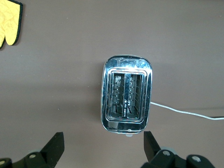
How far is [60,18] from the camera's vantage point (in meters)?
0.580

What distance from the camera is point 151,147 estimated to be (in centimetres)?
11.7

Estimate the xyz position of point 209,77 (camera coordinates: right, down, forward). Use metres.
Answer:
(0.424, -0.031, 0.588)

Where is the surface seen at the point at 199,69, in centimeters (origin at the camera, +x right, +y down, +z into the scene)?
(37.7, -6.6, 58.6)

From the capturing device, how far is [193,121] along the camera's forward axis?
1.987ft

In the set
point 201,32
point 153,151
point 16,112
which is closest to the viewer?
point 153,151

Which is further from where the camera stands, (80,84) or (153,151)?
(80,84)

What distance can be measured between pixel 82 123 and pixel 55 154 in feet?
1.661

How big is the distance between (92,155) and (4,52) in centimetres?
61.0

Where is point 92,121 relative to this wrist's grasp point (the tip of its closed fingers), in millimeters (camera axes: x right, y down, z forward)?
(-83, 110, 452)

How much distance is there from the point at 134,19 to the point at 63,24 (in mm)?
308

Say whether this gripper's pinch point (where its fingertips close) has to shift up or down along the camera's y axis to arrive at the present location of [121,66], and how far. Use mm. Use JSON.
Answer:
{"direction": "up", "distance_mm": 114}

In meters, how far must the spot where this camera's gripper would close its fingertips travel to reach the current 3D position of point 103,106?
0.266

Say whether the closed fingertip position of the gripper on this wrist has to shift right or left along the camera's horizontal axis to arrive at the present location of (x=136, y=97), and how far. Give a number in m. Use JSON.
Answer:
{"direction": "right", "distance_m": 0.095}

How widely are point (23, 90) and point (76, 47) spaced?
30.9cm

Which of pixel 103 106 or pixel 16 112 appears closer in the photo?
pixel 103 106

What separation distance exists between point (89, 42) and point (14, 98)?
42.4 cm

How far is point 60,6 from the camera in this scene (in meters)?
0.576

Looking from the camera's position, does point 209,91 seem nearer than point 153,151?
No

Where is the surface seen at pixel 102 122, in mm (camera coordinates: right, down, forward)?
(-35, 123, 436)

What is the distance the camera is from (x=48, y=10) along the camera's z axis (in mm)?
579

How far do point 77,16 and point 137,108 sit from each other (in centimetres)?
45.8

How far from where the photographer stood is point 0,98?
2.006 feet

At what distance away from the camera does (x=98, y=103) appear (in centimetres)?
60.8

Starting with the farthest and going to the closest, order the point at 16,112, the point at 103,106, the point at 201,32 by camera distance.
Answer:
the point at 16,112
the point at 201,32
the point at 103,106

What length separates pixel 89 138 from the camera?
62.2 centimetres

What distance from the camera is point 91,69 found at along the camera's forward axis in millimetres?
596
